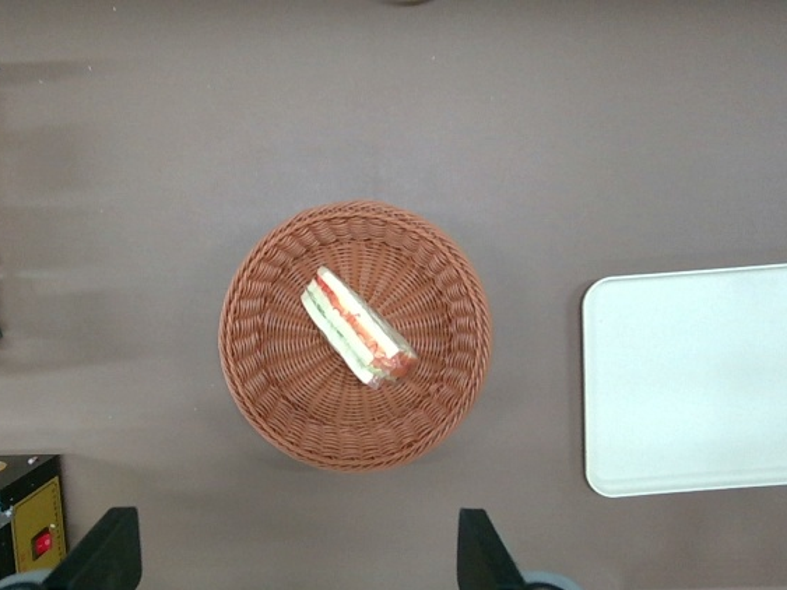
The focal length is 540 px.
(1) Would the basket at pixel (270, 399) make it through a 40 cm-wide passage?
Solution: yes
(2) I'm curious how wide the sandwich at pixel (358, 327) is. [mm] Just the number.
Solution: 56
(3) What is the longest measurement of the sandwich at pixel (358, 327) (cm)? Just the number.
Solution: 14.4
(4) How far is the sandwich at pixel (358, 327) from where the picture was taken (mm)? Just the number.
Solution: 545
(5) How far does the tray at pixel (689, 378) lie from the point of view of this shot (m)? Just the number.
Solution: 0.642
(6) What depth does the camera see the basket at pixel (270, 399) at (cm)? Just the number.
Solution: 62.5
